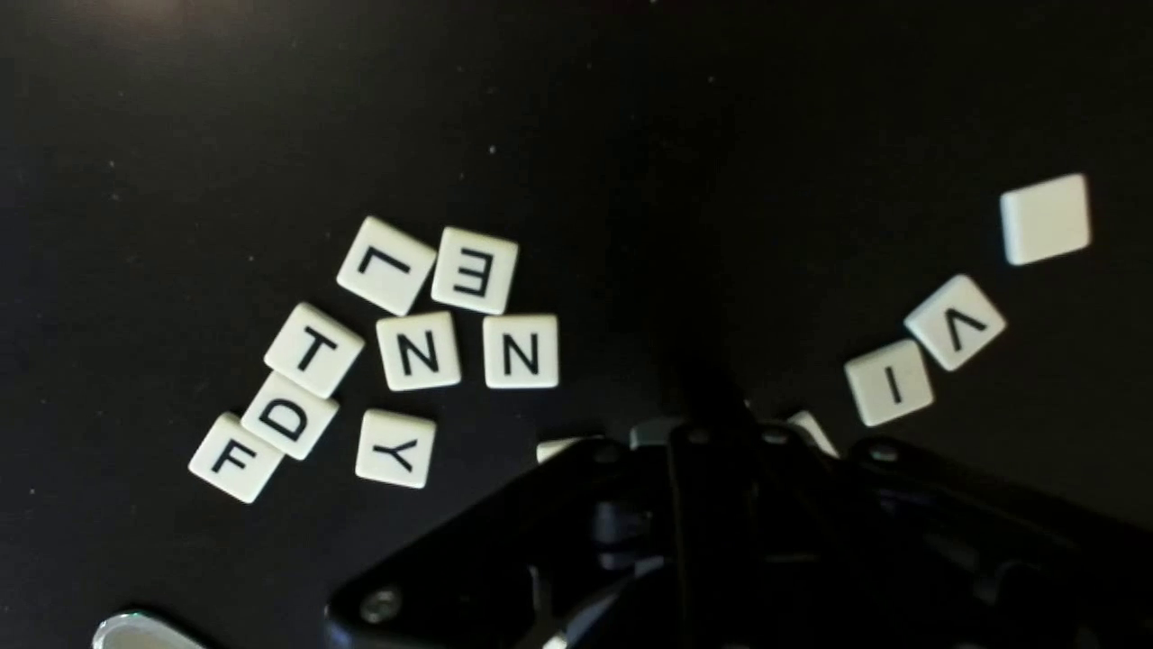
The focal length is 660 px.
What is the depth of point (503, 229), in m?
0.16
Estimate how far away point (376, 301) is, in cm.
16.3
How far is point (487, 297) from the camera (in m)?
0.16
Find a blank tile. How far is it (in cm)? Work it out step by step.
Pixel: (1044, 220)
Edges: (1002, 230), (1089, 209)
Apparent size = √((1089 - 1002)² + (230 - 209)²) = 89 px
True size ≈ 2.1 cm
Depth = focal length · true size / apparent size = 660 · 2.1 / 89 = 15.6 cm
